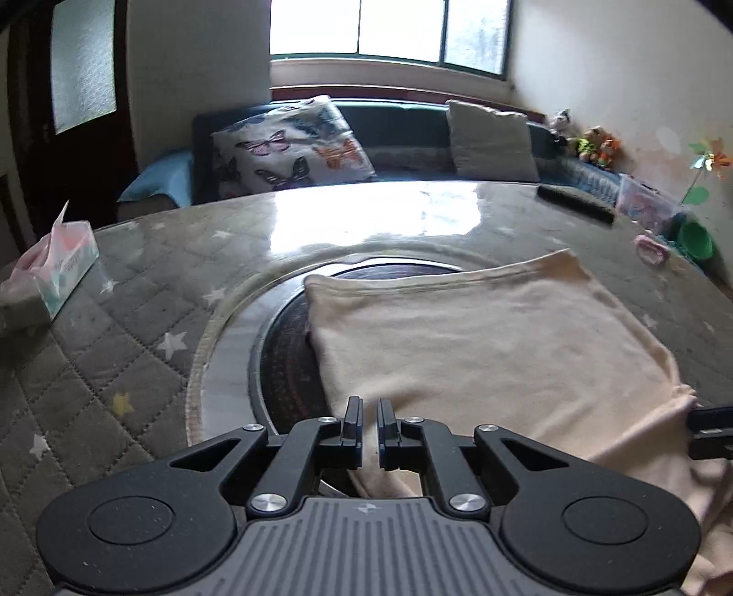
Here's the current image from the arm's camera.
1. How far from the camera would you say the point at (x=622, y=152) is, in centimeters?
151.9 cm
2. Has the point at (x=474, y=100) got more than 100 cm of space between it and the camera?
yep
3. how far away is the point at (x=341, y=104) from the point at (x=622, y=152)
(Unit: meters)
1.763 m
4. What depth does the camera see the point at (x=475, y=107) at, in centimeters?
158.0 cm
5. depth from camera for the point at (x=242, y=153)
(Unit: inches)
47.1 in
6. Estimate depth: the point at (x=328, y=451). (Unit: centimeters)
10.3 cm
